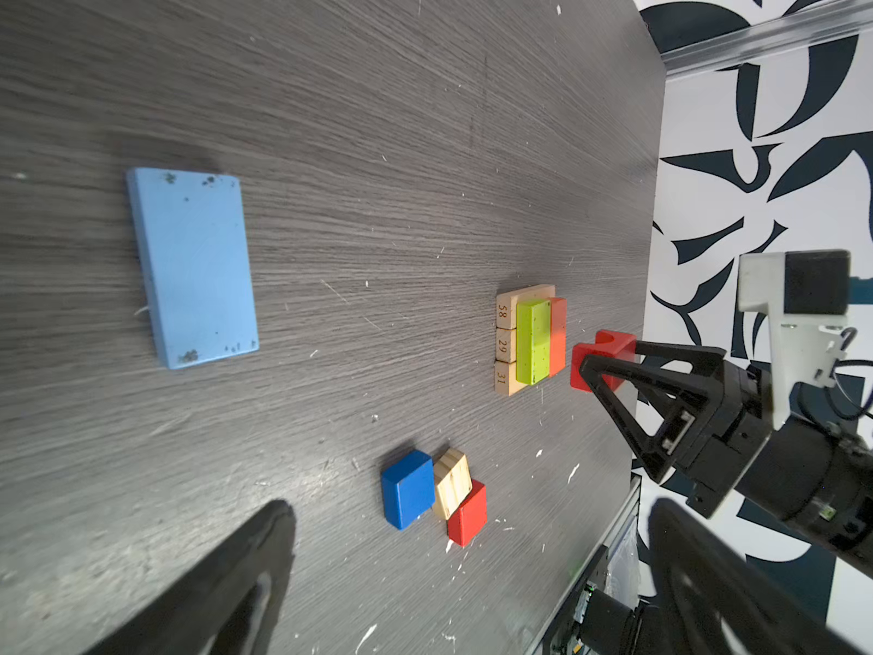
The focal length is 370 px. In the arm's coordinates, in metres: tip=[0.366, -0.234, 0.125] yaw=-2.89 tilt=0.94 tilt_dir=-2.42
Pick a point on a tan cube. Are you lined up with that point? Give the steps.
Tan cube: at (451, 467)
Spot straight below the gripper: (273, 420)
Gap right in the image ≈ 0.108 m
Gap up in the image ≈ -0.059 m
Image right, in the arm's axes = (cos(yaw), sin(yaw)) = (cos(-2.89), sin(-2.89)) = (-0.969, -0.249)
Image up, in the arm's axes = (-sin(yaw), cos(yaw)) = (0.249, -0.969)
Move = gap right × image right + gap up × image up = 0.108 × (-0.969, -0.249) + (-0.059) × (0.249, -0.969) = (-0.119, 0.030) m
Goal = tip + move = (0.366, -0.234) + (-0.119, 0.030) = (0.247, -0.204) m
Length of the move = √((-0.119)² + 0.030²) = 0.123 m
Lined up (within 0.02 m)? 0.123 ≥ 0.02, so no
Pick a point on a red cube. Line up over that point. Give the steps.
Red cube: at (466, 522)
Spot straight below the gripper: (273, 420)
Gap right in the image ≈ 0.123 m
Gap up in the image ≈ -0.103 m
Image right, in the arm's axes = (cos(yaw), sin(yaw)) = (cos(-2.89), sin(-2.89)) = (-0.969, -0.249)
Image up, in the arm's axes = (-sin(yaw), cos(yaw)) = (0.249, -0.969)
Move = gap right × image right + gap up × image up = 0.123 × (-0.969, -0.249) + (-0.103) × (0.249, -0.969) = (-0.145, 0.069) m
Goal = tip + move = (0.366, -0.234) + (-0.145, 0.069) = (0.221, -0.165) m
Length of the move = √((-0.145)² + 0.069²) = 0.161 m
Lined up already (within 0.02 m)? 0.161 ≥ 0.02, so no
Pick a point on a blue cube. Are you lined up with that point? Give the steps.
Blue cube: at (407, 483)
Spot straight below the gripper: (273, 420)
Gap right in the image ≈ 0.066 m
Gap up in the image ≈ -0.051 m
Image right, in the arm's axes = (cos(yaw), sin(yaw)) = (cos(-2.89), sin(-2.89)) = (-0.969, -0.249)
Image up, in the arm's axes = (-sin(yaw), cos(yaw)) = (0.249, -0.969)
Move = gap right × image right + gap up × image up = 0.066 × (-0.969, -0.249) + (-0.051) × (0.249, -0.969) = (-0.077, 0.033) m
Goal = tip + move = (0.366, -0.234) + (-0.077, 0.033) = (0.289, -0.201) m
Length of the move = √((-0.077)² + 0.033²) = 0.084 m
Lined up (within 0.02 m)? 0.084 ≥ 0.02, so no
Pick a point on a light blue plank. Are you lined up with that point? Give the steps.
Light blue plank: at (189, 224)
Spot straight below the gripper: (273, 420)
Gap right in the image ≈ -0.030 m
Gap up in the image ≈ 0.076 m
Image right, in the arm's axes = (cos(yaw), sin(yaw)) = (cos(-2.89), sin(-2.89)) = (-0.969, -0.249)
Image up, in the arm's axes = (-sin(yaw), cos(yaw)) = (0.249, -0.969)
Move = gap right × image right + gap up × image up = -0.030 × (-0.969, -0.249) + 0.076 × (0.249, -0.969) = (0.048, -0.066) m
Goal = tip + move = (0.366, -0.234) + (0.048, -0.066) = (0.414, -0.300) m
Length of the move = √(0.048² + (-0.066)²) = 0.082 m
Lined up (within 0.02 m)? 0.082 ≥ 0.02, so no
